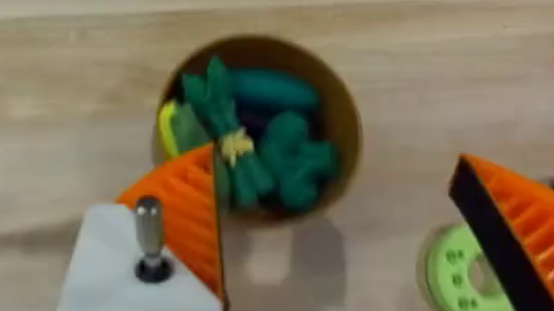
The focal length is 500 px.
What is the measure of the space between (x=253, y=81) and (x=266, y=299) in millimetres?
172

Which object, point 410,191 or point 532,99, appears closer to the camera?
point 410,191

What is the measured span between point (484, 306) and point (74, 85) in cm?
37.7

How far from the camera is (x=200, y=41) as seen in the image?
43.9 centimetres

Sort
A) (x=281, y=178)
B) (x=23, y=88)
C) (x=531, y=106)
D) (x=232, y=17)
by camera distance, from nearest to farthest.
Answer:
(x=281, y=178), (x=23, y=88), (x=232, y=17), (x=531, y=106)

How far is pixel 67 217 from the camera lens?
0.369 meters

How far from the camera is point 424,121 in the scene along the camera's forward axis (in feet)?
1.568

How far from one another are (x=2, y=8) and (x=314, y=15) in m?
0.278

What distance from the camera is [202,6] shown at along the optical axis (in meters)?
0.448

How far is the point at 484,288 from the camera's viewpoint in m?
0.444

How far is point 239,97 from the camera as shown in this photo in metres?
0.355

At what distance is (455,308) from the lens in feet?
1.364

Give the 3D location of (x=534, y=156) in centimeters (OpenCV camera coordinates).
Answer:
(23.9, 0.1, 50.0)

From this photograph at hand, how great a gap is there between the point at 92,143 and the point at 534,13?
463 mm

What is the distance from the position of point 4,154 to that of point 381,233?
31.4 cm

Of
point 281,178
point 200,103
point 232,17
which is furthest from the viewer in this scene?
point 232,17

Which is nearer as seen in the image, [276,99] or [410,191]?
[276,99]

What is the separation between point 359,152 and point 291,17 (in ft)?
0.614

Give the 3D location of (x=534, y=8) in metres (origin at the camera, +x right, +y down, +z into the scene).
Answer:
(0.264, -0.153, 0.551)

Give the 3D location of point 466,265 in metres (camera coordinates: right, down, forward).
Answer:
(0.152, 0.089, 0.427)

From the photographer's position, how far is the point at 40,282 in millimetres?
353

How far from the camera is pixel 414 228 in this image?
447mm

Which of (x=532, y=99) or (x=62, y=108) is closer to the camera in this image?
(x=62, y=108)
